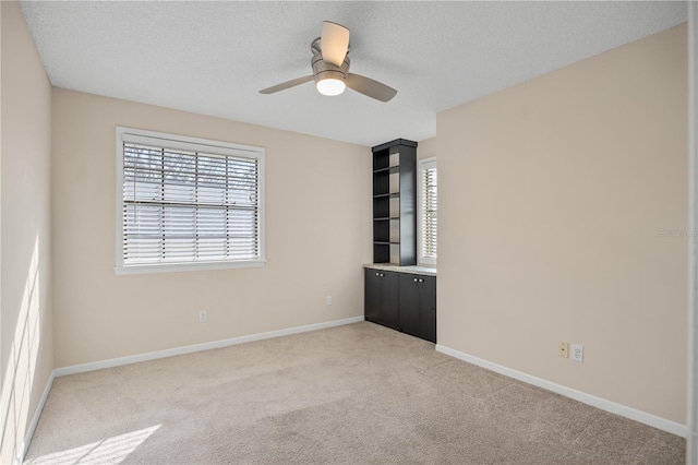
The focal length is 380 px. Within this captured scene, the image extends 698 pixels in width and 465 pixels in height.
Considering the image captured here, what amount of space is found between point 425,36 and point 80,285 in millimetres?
3457

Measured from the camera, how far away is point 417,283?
4.38 metres

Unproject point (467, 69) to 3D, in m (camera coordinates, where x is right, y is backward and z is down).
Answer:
(0.90, -2.87, -1.24)

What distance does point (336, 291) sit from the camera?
5020 millimetres

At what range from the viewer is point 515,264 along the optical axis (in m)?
3.19

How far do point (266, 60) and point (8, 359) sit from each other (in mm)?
2297

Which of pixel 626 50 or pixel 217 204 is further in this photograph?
pixel 217 204

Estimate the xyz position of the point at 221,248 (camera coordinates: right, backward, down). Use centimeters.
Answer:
(-139, -412, 17)

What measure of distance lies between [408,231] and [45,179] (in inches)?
148

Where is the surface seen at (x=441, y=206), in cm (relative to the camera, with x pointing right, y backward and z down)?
(94, -386, -26)

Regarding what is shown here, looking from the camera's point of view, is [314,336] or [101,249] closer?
[101,249]

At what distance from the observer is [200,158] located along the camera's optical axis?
3953 mm

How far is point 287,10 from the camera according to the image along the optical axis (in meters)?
2.11

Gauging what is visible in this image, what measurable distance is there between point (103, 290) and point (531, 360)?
12.4 ft

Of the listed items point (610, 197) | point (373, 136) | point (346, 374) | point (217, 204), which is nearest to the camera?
point (610, 197)

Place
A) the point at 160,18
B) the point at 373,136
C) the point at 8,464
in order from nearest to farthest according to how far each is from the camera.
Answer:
the point at 8,464
the point at 160,18
the point at 373,136

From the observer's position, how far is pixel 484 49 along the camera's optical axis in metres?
2.56

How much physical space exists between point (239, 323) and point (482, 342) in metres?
2.55

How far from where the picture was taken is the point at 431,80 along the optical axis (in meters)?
3.06

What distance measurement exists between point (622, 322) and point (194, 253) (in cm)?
373

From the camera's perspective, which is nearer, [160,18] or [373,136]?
[160,18]

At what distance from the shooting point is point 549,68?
112 inches

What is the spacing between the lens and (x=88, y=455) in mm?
2100
